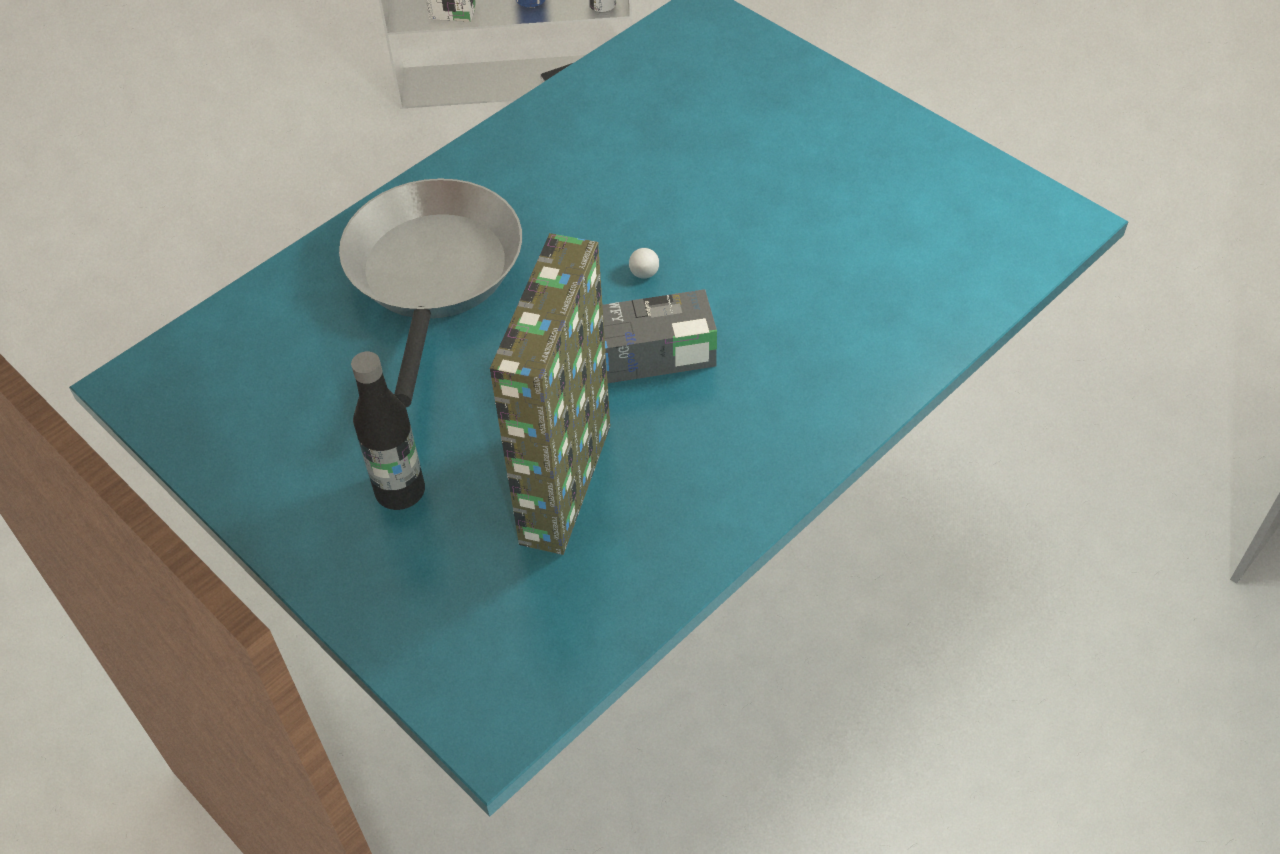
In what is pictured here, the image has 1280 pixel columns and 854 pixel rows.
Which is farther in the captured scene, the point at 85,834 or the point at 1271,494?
the point at 1271,494

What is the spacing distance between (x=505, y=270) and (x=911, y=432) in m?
1.264

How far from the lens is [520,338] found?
141.4 centimetres

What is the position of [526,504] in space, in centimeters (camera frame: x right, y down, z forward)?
(-12.4, 8.5, 156.8)

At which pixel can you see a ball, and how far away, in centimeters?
[644,263], 186.3 centimeters

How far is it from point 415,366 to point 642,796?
1029 millimetres

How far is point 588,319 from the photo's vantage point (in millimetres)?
1521

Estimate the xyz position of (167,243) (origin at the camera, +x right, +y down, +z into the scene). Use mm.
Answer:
(-1079, -419, 3275)

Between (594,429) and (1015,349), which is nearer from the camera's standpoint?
(594,429)

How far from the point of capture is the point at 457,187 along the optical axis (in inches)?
76.93

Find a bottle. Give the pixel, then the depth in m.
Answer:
[385, 437], 1.567 m

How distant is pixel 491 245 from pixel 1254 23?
2603 millimetres

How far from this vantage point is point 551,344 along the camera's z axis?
1.408 meters

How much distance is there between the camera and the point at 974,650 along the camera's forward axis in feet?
8.489

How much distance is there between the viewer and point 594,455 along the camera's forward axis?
168.7 cm

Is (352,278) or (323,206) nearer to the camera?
(352,278)

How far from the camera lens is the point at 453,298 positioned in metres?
1.874

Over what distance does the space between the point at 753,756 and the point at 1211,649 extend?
0.854 m

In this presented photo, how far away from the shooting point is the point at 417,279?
1.897 m
